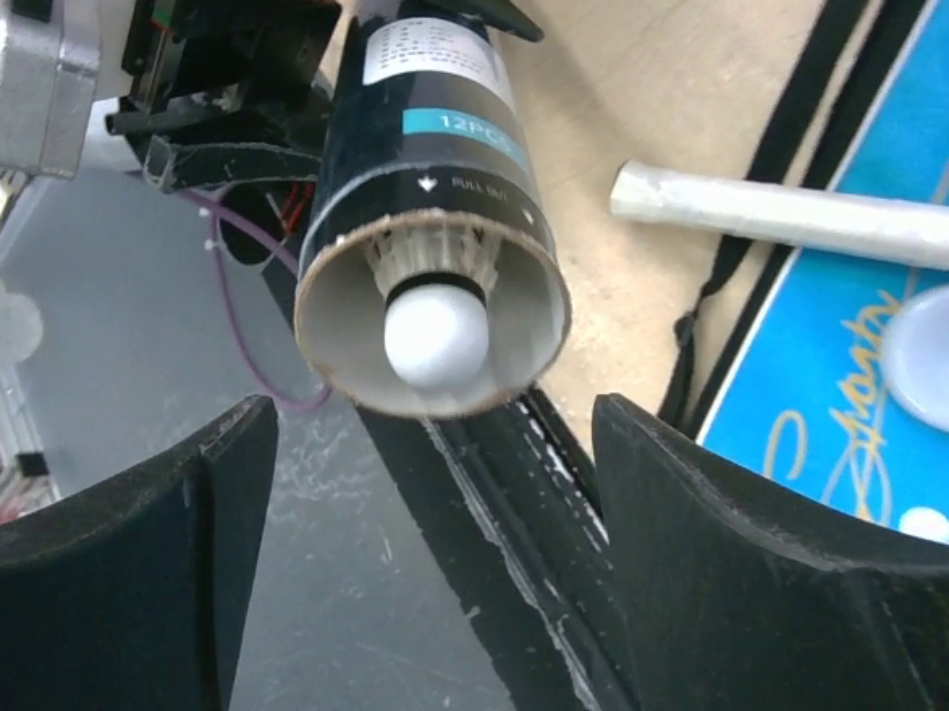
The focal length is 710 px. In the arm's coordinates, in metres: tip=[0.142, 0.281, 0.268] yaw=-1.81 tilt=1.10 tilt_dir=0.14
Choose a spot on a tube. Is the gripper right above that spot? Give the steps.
Tube: at (430, 178)
Spot straight below the gripper: (516, 403)
Gap right in the picture: about -0.004 m
Gap up in the picture: about 0.051 m
Picture right, in the arm's axes = (cos(yaw), sin(yaw)) = (cos(-1.81), sin(-1.81)) = (-0.237, -0.972)
Picture up, in the arm's axes = (-sin(yaw), cos(yaw)) = (0.972, -0.237)
Move = gap right * picture right + gap up * picture up = -0.004 * (-0.237, -0.972) + 0.051 * (0.972, -0.237) = (0.051, -0.008) m
Target = tip + move = (0.142, 0.281) + (0.051, -0.008) = (0.193, 0.273) m
Distance to move = sqrt(0.051^2 + (-0.008)^2) = 0.052 m
Lined up (within 0.02 m)? 0.052 >= 0.02, so no
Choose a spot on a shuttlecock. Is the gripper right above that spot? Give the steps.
Shuttlecock: at (437, 336)
Spot straight below the gripper: (516, 403)
Gap right in the picture: about -0.002 m
Gap up in the picture: about 0.015 m
Picture right, in the arm's axes = (cos(yaw), sin(yaw)) = (cos(-1.81), sin(-1.81)) = (-0.237, -0.972)
Picture up, in the arm's axes = (-sin(yaw), cos(yaw)) = (0.972, -0.237)
Move = gap right * picture right + gap up * picture up = -0.002 * (-0.237, -0.972) + 0.015 * (0.972, -0.237) = (0.015, -0.002) m
Target = tip + move = (0.142, 0.281) + (0.015, -0.002) = (0.157, 0.279) m
Distance to move = sqrt(0.015^2 + (-0.002)^2) = 0.015 m
Lined up (within 0.02 m)? 0.015 < 0.02, so yes
